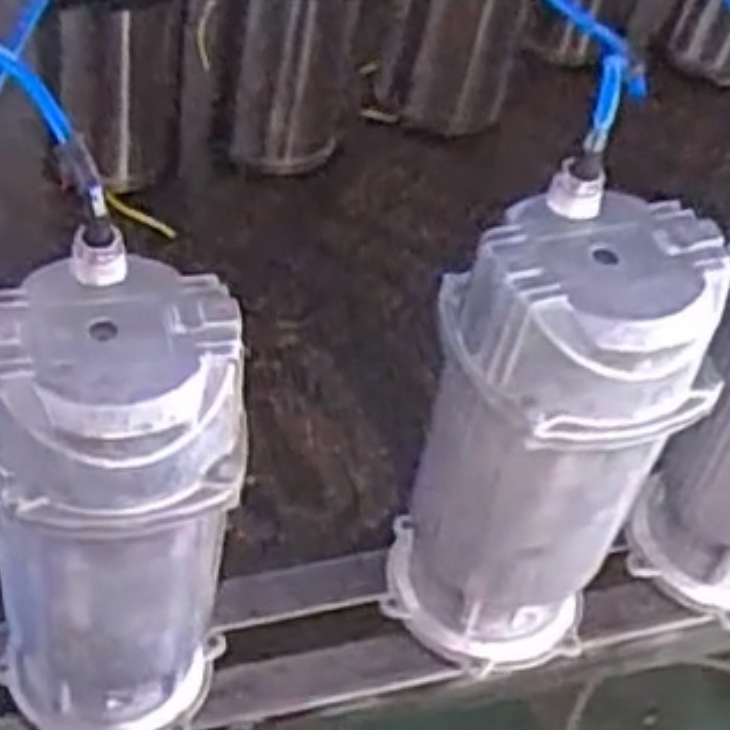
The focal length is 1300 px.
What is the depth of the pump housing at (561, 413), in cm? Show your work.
Edge pixels: (682, 206), (420, 645)
Real size: about 29.6 cm
Size in the image = sqrt((682 - 420)^2 + (645 - 206)^2) = 511 px
Distance from the camera = focal length * real size / size in the image = 1300 * 29.6 / 511 = 75.3 cm
